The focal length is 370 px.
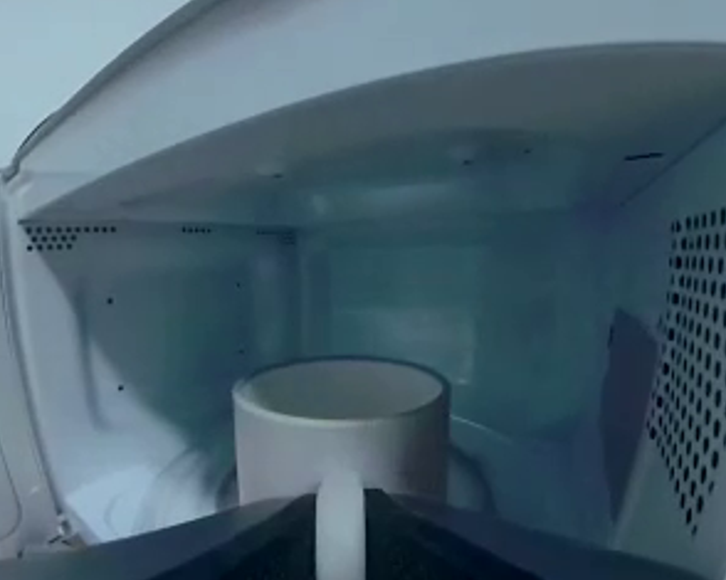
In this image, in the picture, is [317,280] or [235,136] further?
[317,280]

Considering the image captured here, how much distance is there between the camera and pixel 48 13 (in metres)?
0.97

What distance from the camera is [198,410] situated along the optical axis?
289 mm

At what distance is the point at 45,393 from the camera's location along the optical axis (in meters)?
0.17

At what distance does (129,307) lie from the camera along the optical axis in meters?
0.23

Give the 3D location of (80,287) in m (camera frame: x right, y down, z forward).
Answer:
(-0.175, -0.003, 0.196)

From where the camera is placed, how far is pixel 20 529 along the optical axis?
14.9 centimetres

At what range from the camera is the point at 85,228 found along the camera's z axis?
7.74 inches

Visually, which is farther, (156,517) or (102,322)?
(102,322)

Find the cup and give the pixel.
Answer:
[339, 420]

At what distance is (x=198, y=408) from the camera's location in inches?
11.41

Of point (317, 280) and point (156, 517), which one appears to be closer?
point (156, 517)

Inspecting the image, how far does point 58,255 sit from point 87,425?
4.42 inches

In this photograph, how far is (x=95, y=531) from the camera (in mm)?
155

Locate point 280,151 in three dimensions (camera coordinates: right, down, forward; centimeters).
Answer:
(-2.3, -3.9, 10.0)

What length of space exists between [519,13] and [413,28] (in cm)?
1.7

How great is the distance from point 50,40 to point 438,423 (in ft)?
5.84

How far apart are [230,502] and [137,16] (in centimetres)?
184.7
